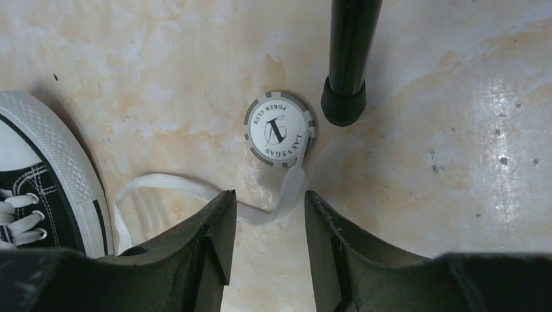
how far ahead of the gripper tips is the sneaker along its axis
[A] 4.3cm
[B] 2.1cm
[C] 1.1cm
[B]
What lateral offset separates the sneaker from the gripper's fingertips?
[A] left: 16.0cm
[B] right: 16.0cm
[A]
